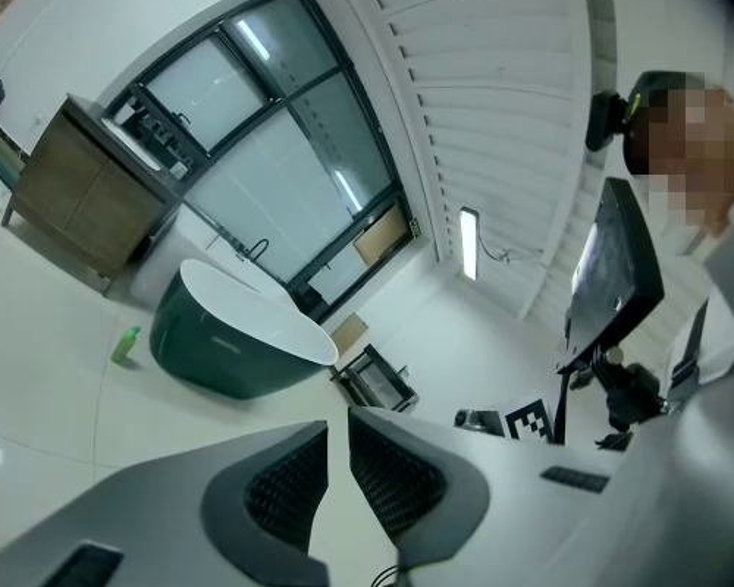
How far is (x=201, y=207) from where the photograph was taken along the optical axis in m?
1.612

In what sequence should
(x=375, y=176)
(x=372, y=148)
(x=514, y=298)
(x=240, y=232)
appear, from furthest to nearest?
(x=514, y=298)
(x=375, y=176)
(x=372, y=148)
(x=240, y=232)

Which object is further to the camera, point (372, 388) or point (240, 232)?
point (372, 388)

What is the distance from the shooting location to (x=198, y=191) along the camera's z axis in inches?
60.19

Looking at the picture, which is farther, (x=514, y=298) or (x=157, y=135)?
(x=514, y=298)

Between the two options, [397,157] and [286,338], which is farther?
[397,157]

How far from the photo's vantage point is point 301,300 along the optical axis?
302.1cm

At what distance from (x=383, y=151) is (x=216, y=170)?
6.072ft

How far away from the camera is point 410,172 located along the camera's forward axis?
254.3 centimetres

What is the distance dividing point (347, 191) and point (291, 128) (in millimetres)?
950

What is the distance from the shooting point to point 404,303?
3.742 m

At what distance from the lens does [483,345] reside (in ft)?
10.159

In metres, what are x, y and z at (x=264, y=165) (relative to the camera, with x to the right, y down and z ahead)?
(-0.910, -1.209, 1.767)

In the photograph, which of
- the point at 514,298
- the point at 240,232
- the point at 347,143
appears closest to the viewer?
the point at 240,232

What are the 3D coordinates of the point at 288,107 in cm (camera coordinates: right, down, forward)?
(-64.8, -168.9, 159.3)

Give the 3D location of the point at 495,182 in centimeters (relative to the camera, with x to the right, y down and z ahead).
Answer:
(131.7, -111.6, 201.7)

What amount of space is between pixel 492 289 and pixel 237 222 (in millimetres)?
3572

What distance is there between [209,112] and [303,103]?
839 millimetres

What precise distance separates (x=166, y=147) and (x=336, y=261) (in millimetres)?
2242

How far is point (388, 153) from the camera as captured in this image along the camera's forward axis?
2459 mm

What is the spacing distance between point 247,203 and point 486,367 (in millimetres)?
3590

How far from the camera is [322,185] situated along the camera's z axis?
88.37 inches

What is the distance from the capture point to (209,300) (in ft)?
3.930
